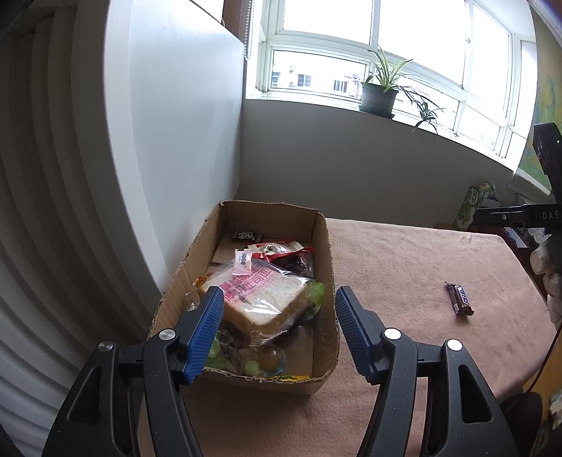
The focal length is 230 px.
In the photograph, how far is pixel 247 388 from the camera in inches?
7.15

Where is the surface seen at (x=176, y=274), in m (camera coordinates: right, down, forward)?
(-0.112, 0.049, 0.219)

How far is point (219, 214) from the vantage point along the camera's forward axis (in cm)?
34.6

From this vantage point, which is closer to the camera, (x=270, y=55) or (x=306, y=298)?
(x=306, y=298)

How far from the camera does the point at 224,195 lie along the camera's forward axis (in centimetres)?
58.7

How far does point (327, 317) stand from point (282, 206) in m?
0.19

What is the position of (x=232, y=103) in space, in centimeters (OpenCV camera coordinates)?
(-13.3, -34.9, 54.8)

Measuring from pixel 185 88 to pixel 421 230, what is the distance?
528 millimetres

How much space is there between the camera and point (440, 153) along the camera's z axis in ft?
2.44

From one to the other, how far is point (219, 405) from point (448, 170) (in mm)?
1119

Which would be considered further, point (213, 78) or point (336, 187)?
point (336, 187)

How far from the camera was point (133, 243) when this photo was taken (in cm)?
17.8

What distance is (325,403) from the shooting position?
0.17 metres

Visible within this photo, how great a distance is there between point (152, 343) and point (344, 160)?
2.730 feet

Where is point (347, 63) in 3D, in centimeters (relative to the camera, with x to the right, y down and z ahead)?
(44.3, -110.2, 116.3)

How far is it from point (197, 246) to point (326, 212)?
71.6 cm

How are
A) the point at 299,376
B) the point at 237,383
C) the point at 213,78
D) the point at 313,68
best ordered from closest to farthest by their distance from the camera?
1. the point at 237,383
2. the point at 299,376
3. the point at 213,78
4. the point at 313,68

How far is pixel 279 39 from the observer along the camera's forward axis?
1.03m

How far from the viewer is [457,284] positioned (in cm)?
29.4

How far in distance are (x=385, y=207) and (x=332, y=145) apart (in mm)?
373

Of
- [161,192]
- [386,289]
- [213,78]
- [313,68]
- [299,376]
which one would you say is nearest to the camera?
[299,376]

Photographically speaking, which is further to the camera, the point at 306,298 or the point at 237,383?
the point at 306,298

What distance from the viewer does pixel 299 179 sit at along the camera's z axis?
838 millimetres
